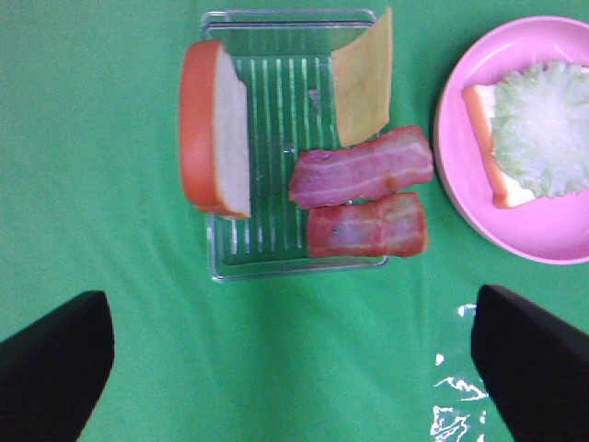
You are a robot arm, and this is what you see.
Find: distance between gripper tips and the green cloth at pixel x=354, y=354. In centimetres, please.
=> 27.9 centimetres
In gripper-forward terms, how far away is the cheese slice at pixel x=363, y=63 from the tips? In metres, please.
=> 0.266 metres
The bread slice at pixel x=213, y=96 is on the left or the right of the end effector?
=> left
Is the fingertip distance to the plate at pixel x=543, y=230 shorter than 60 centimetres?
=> yes
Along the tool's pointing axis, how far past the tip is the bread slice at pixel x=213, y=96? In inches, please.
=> 5.9 inches
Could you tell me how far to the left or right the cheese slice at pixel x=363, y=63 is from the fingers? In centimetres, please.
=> 5.8 centimetres to the right
